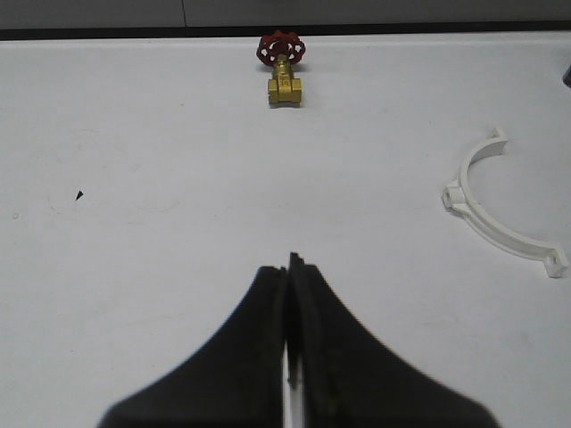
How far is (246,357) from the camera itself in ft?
0.24

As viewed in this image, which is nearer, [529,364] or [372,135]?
[529,364]

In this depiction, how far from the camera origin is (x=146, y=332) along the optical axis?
31.3 centimetres

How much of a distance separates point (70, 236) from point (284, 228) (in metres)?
0.17

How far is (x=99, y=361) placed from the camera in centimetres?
30.0

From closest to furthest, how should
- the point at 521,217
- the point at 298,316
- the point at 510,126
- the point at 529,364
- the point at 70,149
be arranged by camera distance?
the point at 298,316, the point at 529,364, the point at 521,217, the point at 70,149, the point at 510,126

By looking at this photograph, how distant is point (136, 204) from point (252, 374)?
0.33 meters

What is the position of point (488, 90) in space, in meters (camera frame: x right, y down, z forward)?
(0.220, -0.113, 0.481)

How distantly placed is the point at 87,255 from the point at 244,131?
18.2 centimetres

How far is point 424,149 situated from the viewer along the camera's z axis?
428mm

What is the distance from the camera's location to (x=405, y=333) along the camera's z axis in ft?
1.04

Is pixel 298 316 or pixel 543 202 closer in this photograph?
pixel 298 316

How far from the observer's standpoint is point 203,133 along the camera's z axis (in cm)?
43.2

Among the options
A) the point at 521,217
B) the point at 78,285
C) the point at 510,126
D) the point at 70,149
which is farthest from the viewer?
the point at 510,126

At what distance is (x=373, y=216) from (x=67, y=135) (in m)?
0.30

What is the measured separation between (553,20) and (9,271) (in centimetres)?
66.9

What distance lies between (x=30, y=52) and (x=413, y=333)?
0.50 metres

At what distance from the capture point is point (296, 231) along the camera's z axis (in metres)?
0.37

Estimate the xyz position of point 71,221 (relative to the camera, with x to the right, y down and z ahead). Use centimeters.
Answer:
(-17.8, 2.3, 36.6)

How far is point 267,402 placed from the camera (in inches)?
2.46

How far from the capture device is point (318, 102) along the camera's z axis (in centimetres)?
46.4

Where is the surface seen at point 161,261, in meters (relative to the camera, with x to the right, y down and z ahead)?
(-0.098, 0.053, 0.346)

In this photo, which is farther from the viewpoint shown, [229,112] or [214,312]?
[229,112]
